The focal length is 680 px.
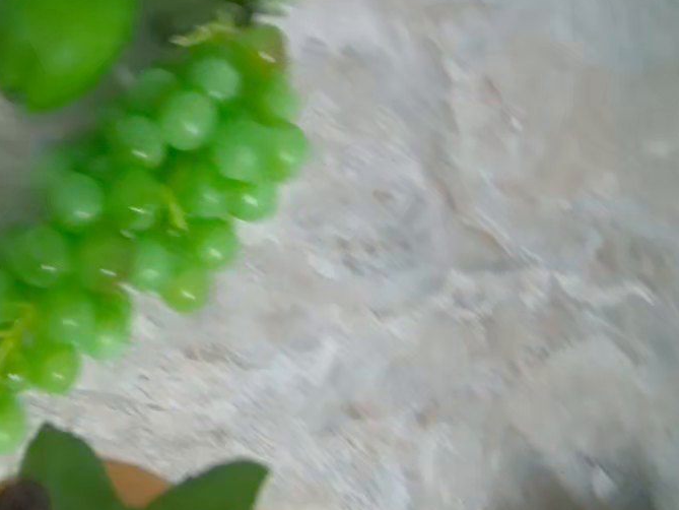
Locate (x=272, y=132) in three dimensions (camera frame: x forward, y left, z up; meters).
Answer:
(0.226, 0.022, 0.037)

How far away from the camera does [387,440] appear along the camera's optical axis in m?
0.35

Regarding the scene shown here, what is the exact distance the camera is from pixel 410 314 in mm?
362

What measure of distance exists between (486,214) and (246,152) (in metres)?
0.21

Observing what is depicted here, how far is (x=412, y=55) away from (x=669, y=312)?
23.8cm

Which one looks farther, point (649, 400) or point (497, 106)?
point (649, 400)

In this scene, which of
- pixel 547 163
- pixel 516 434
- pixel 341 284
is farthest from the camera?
pixel 547 163

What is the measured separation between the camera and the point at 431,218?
1.229ft

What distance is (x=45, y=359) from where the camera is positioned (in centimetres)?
20.3

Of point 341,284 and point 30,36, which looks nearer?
point 30,36

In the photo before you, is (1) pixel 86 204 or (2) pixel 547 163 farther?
(2) pixel 547 163

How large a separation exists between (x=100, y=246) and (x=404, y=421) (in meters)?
0.20

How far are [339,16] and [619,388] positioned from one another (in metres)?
0.26

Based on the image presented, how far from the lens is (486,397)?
15.55 inches

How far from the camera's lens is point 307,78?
323mm

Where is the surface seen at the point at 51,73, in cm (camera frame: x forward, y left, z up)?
(19.8, 8.8, 5.3)

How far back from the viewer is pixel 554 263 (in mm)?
439

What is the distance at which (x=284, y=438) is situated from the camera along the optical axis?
30.6cm

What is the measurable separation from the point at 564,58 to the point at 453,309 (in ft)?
0.54

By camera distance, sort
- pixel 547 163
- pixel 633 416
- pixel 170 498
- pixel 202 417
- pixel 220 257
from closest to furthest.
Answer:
pixel 170 498, pixel 220 257, pixel 202 417, pixel 547 163, pixel 633 416

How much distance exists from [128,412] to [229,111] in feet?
0.37

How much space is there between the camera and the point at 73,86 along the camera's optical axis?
0.676 ft

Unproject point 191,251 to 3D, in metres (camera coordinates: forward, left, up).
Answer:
(0.232, 0.050, 0.001)
